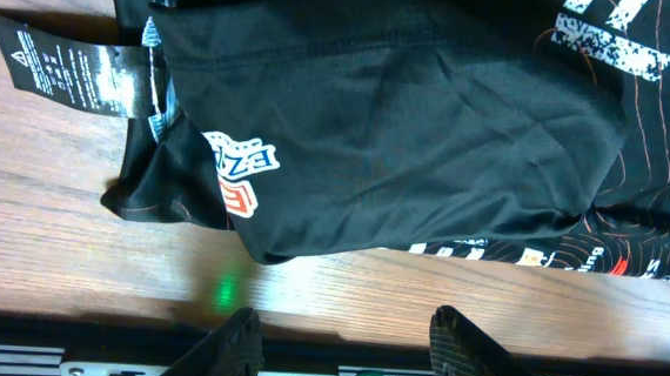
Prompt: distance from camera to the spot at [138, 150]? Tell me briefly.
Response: Somewhere near 17.0 cm.

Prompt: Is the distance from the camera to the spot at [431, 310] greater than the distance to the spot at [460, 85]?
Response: yes

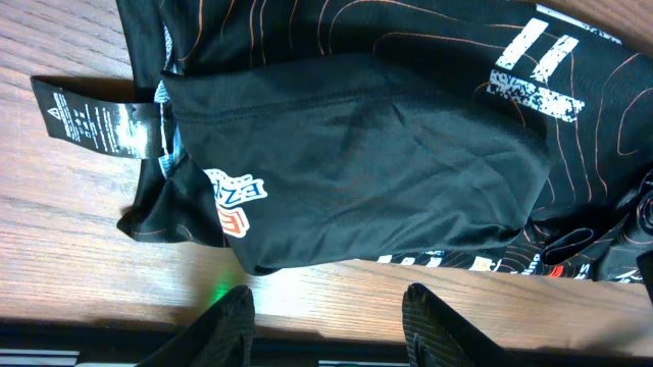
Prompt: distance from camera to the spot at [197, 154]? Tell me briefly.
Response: Somewhere near 14.5 cm.

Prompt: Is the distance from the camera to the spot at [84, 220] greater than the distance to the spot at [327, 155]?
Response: yes

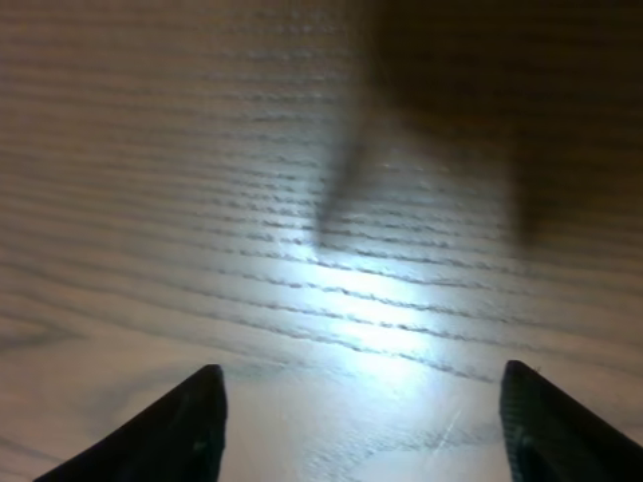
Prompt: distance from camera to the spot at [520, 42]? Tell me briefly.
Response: Somewhere near 9.4 cm.

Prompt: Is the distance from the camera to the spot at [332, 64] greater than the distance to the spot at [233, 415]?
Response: no

